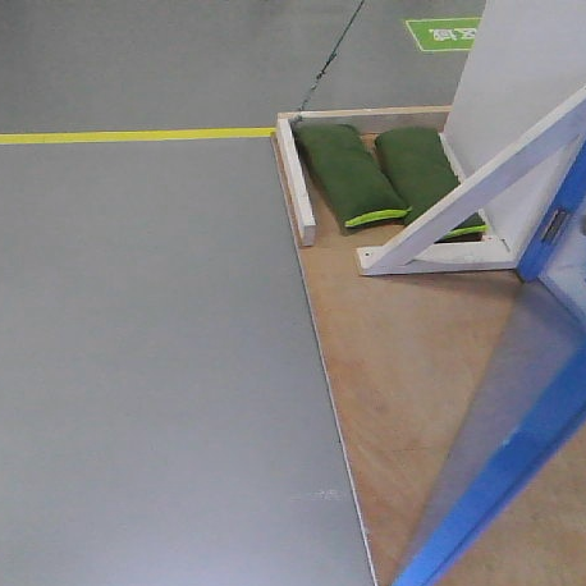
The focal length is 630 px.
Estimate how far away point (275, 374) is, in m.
1.534
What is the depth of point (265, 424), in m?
1.442
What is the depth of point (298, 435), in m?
1.419
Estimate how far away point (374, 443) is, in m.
1.396
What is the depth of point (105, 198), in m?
1.964
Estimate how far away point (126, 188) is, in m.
1.969
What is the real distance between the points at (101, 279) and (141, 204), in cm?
33.9
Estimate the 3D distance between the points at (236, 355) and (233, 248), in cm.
37.5
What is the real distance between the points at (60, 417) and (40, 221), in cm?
68.3
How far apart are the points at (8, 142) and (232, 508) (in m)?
1.491
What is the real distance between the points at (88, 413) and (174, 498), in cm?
29.2
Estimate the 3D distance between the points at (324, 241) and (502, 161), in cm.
50.7
